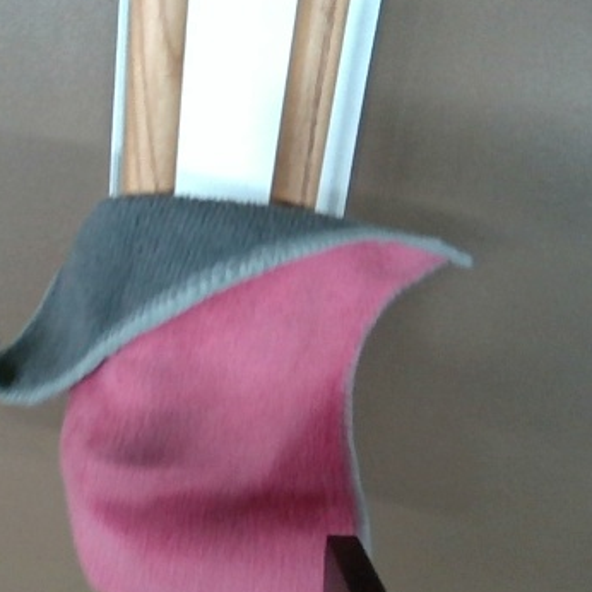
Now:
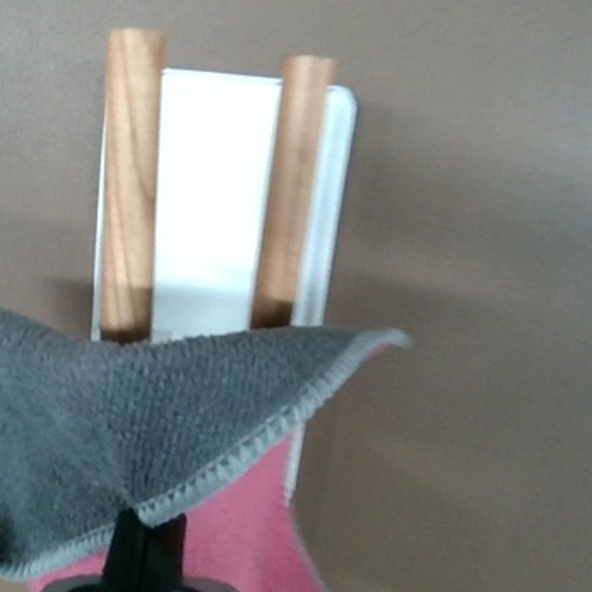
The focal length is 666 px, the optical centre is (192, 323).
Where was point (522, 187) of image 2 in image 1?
[554, 76]
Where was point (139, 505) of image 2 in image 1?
moved
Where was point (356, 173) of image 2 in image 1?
[382, 62]
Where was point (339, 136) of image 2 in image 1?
[366, 20]
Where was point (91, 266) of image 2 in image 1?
[110, 162]
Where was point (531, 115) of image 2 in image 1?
out of view
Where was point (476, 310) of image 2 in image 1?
[501, 207]
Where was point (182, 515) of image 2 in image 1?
on the gripper
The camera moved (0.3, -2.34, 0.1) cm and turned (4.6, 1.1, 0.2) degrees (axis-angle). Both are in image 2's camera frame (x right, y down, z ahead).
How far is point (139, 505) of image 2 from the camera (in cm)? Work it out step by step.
In image 1: it moved, so can't triangulate
Depth by eye ≈ 15.2 cm
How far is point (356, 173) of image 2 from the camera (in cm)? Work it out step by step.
In image 1: (382, 62)
Lens distortion: small
With the camera's turn undone = (382, 62) rotated by (-4.6, -1.1, -0.2) degrees = (362, 122)
Disparity in y = 122 − 173 = -51 px
Pixels from centre = 122 − 323 = -201 px
Depth = (focal length × move down − pixels from centre × move ahead) / disparity = (666 × (-2.34) − (-201) × 0.1) / (-51) = (-1558.44 − (-20.1)) / (-51) = -1538.34 / (-51) = 30.2 cm
